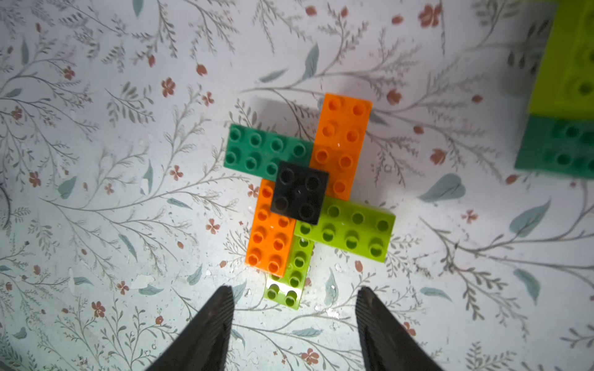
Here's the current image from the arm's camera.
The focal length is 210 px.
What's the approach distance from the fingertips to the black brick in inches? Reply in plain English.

For the fingertips to be even with the black brick, the arm must advance 1.9 inches.

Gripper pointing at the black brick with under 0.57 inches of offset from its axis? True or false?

false

